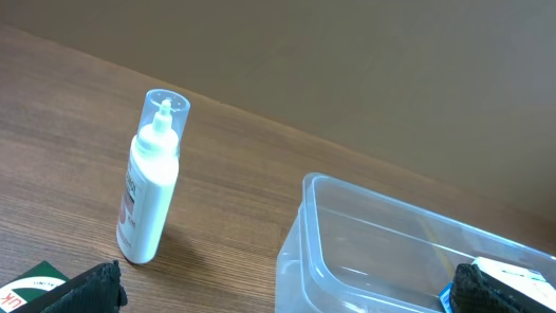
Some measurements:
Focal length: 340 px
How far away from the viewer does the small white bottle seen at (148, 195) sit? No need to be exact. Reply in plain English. The z-distance from the camera to the small white bottle seen at (148, 195) is 243 mm.
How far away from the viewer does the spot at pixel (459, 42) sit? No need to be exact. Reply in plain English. The z-distance from the camera to the spot at pixel (459, 42) is 549 mm.
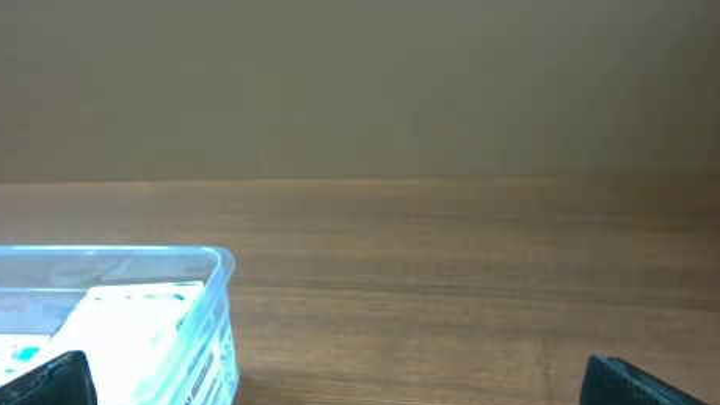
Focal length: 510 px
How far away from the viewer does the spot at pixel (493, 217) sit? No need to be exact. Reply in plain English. The z-distance from the camera to the spot at pixel (493, 217) is 523 mm.
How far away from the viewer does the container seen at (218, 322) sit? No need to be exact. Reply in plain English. The z-distance from the camera to the container seen at (218, 322) is 297 mm.
